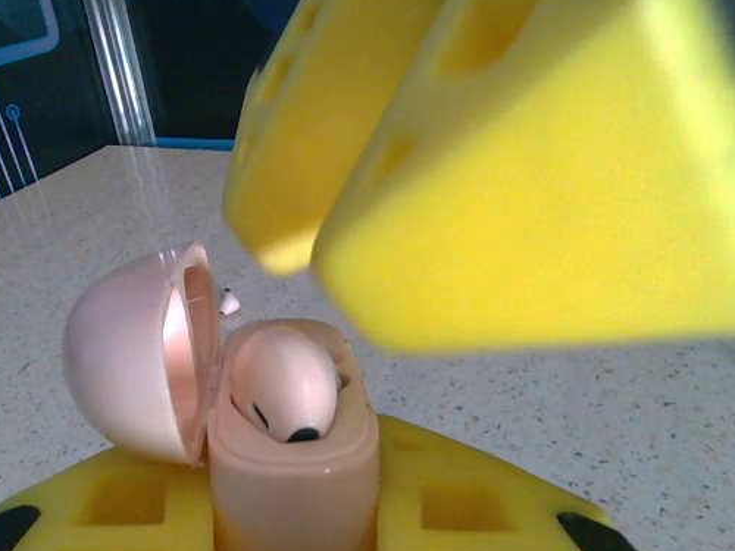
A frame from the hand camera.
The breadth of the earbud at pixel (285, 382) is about 14 mm.
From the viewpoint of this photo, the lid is 61 mm away.
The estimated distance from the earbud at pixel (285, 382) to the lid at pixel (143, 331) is 17 mm.
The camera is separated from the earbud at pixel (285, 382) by 64 mm.
